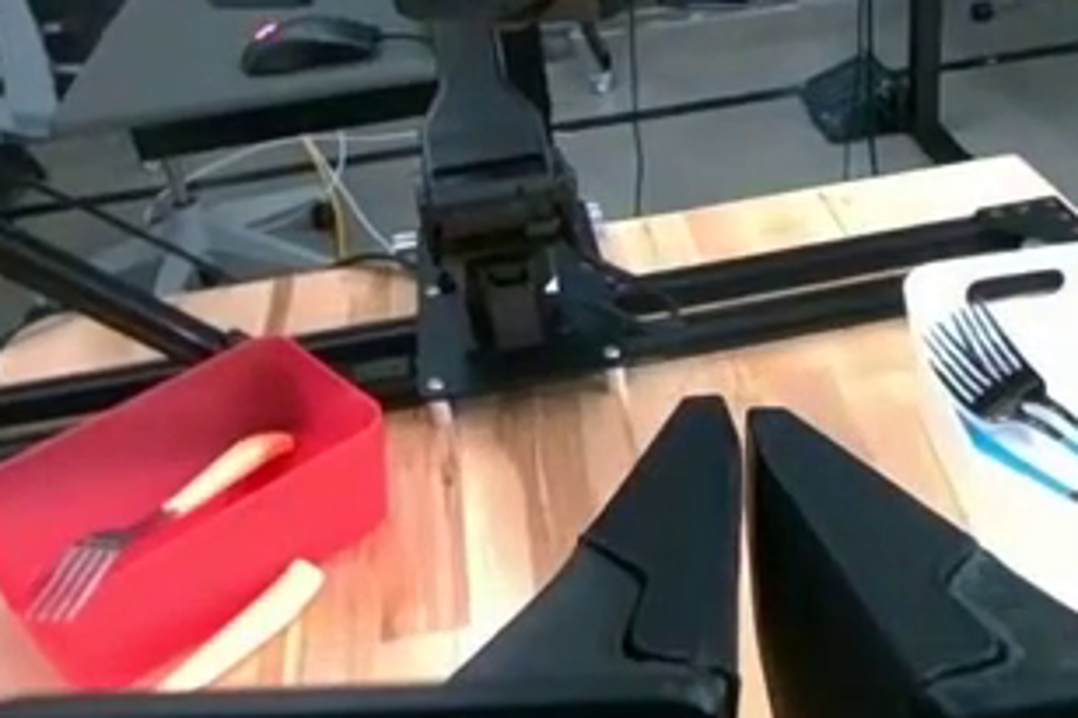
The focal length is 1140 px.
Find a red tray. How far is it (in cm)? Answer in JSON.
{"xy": [99, 474], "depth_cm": 58.9}
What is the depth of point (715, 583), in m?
0.069
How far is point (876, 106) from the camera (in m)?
2.928
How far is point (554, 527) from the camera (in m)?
0.593
